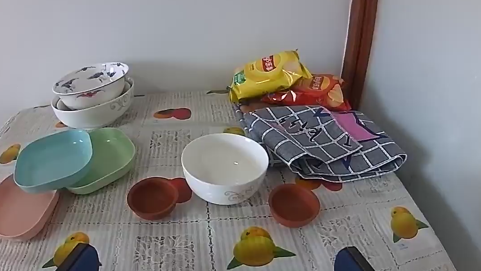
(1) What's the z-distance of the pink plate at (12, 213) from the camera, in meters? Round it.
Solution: 0.36 m.
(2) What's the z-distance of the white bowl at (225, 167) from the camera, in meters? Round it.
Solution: 0.44 m.
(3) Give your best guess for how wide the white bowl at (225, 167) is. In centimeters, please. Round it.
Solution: 12 cm.
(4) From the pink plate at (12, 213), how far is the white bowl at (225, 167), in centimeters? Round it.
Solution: 37 cm.
